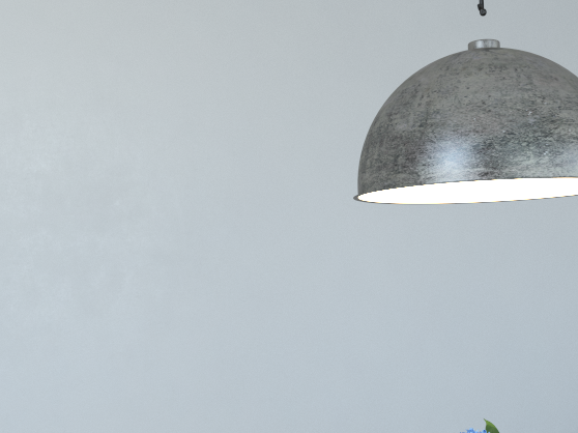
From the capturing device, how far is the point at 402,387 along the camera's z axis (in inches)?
225

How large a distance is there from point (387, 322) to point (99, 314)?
6.21ft

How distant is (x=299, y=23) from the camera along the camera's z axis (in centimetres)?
545

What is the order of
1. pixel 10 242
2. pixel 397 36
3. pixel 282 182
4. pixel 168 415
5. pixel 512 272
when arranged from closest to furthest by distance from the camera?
pixel 10 242 → pixel 168 415 → pixel 282 182 → pixel 397 36 → pixel 512 272

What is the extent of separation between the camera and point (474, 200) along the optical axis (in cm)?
228

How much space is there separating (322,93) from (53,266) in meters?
1.93

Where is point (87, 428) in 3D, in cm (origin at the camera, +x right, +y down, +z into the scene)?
(-98, 103, 450)

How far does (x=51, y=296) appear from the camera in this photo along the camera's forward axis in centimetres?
446

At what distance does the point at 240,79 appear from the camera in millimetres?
5181

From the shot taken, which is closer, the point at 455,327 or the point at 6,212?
the point at 6,212

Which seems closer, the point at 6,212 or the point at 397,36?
the point at 6,212

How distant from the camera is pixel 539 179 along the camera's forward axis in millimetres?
2226

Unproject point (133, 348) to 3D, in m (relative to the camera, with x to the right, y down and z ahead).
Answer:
(-0.78, 0.67, 4.68)

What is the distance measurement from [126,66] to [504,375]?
3321mm

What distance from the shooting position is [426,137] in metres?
1.78

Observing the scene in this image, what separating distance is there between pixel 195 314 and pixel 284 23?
5.77 feet

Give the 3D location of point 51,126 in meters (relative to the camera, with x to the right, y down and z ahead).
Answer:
(-1.13, -0.42, 4.53)

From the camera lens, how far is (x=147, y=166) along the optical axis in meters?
4.81

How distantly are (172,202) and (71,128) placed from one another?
628 mm

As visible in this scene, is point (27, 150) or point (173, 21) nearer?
point (27, 150)

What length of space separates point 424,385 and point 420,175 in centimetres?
425

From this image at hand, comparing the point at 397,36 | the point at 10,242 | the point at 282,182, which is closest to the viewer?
the point at 10,242

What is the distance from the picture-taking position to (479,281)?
20.3ft
